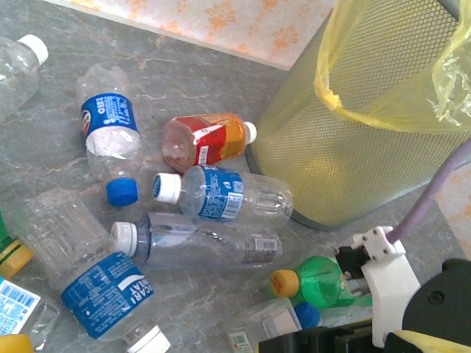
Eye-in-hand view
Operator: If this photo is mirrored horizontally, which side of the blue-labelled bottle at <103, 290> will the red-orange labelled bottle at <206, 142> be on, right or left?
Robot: left
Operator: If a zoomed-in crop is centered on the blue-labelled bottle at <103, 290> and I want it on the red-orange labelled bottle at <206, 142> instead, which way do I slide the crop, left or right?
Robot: right
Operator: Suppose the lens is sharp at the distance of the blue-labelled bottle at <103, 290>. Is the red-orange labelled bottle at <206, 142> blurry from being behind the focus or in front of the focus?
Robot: behind the focus
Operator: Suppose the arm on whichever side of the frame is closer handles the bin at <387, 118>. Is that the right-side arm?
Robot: yes
